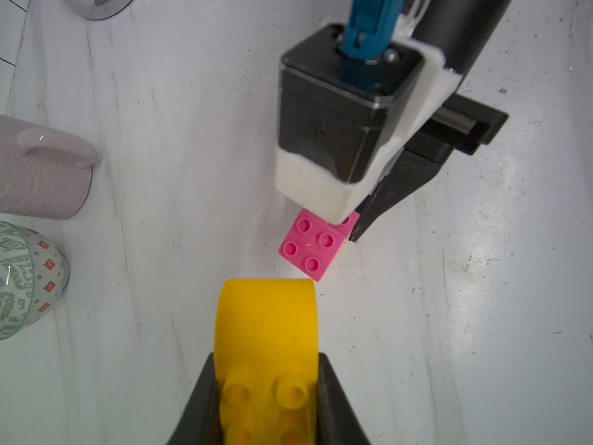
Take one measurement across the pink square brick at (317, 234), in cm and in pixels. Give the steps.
True size ~ 3.2 cm
Edges: (295, 220), (339, 248)
Size in pixels = sqrt((339 - 295)**2 + (248 - 220)**2) = 52 px
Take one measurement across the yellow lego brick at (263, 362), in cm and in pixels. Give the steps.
True size ~ 3.0 cm
Edges: (214, 362), (317, 362)
Size in pixels = 317 - 214 = 103 px
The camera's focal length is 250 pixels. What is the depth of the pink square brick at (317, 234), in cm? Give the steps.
Distance from the camera = focal length * true size / size in pixels = 250 * 3.2 / 52 = 15.4 cm
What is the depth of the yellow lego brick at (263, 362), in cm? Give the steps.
Distance from the camera = focal length * true size / size in pixels = 250 * 3.0 / 103 = 7.3 cm
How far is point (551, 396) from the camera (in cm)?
18.0
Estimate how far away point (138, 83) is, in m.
0.283
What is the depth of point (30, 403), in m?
0.314
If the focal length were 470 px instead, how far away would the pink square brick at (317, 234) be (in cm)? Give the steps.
Distance from the camera = focal length * true size / size in pixels = 470 * 3.2 / 52 = 28.9 cm
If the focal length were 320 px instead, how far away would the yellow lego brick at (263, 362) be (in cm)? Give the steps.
Distance from the camera = focal length * true size / size in pixels = 320 * 3.0 / 103 = 9.3 cm
